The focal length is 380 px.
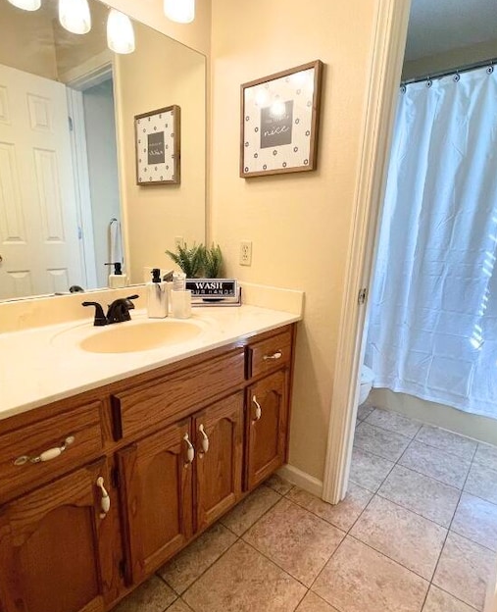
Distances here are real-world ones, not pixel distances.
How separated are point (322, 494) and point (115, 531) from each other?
37.1 inches

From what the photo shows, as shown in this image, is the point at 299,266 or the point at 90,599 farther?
the point at 299,266

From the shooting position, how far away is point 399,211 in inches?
87.3

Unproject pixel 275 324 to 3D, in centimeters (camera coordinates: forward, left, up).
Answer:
(143, -10, -7)

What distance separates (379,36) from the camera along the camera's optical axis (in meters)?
1.24

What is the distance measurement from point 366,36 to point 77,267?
1.28 m

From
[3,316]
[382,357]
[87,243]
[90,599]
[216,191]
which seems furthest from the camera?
[382,357]

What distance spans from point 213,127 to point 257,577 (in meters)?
1.84

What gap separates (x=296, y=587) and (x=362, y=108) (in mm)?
1653

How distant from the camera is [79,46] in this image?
130 centimetres

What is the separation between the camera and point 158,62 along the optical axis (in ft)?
5.08

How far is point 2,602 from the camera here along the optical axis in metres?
0.83

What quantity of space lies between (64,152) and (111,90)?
0.32 meters

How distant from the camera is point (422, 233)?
2142 mm

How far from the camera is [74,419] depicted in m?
0.89

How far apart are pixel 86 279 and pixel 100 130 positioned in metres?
0.55

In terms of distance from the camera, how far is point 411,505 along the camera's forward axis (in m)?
1.63

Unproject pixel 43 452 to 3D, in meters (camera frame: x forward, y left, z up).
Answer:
(0.84, 0.47, -0.34)

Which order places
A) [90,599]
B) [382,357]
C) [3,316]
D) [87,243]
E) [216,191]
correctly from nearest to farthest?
[90,599], [3,316], [87,243], [216,191], [382,357]

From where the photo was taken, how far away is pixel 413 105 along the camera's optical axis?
2102mm

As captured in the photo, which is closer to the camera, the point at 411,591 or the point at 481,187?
the point at 411,591

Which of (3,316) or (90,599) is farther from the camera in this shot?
(3,316)

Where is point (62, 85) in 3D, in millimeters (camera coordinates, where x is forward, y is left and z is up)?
(1277, 628, 739)
